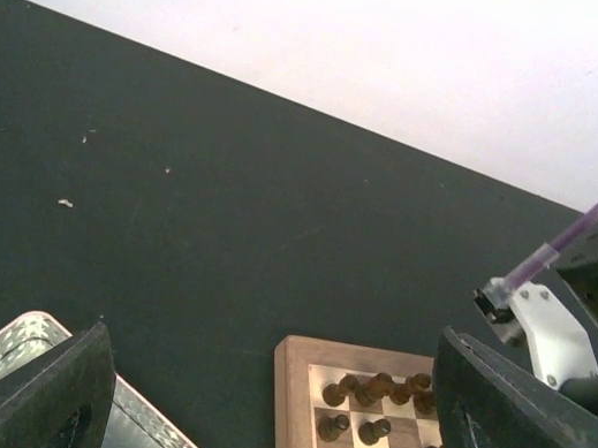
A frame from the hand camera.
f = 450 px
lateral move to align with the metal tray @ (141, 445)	left: 3.5 inches
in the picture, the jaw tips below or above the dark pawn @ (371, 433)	above
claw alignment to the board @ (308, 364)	right: 1.0 inches, down: 7.9 inches
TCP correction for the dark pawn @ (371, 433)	right: 2.7 inches, down: 8.9 inches
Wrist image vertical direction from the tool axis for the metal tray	down
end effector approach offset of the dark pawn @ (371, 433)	6.0 inches
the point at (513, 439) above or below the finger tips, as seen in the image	below
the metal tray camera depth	11.6 inches
